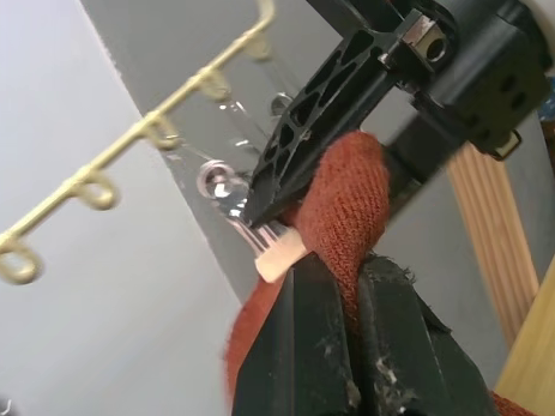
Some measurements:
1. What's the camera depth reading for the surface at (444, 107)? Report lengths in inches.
5.1
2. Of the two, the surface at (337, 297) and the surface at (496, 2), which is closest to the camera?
surface at (337, 297)
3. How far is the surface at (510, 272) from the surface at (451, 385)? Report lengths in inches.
15.6
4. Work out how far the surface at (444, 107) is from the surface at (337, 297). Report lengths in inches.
3.1
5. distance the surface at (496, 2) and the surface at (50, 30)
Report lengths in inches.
34.8
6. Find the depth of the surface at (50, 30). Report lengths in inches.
33.0
